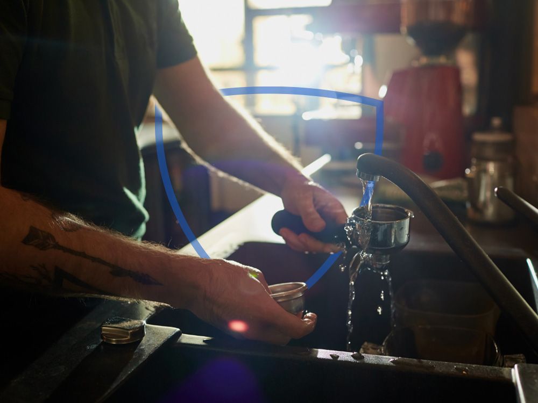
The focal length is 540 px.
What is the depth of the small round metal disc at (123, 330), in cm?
63.8
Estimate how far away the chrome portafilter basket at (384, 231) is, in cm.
72.6
